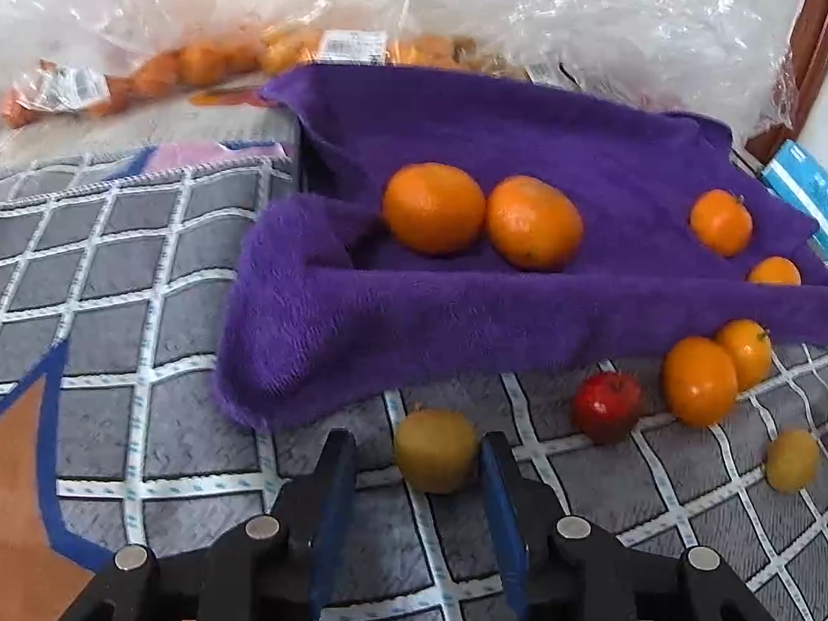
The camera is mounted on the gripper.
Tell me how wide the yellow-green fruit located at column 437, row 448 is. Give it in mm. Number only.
21
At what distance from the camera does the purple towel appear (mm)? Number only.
114
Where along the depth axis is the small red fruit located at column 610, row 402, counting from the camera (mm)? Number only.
131
